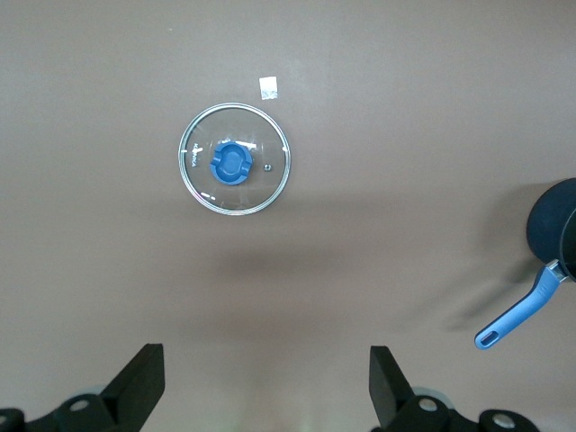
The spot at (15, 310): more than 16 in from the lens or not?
Yep
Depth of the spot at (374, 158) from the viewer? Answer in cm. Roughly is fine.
Approximately 55 cm
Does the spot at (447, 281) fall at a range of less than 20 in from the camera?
Nope
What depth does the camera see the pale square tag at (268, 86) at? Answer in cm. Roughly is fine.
Approximately 52 cm
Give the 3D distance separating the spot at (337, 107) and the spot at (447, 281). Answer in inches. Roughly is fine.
Approximately 14 in
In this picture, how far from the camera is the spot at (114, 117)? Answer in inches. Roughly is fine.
Approximately 21 in
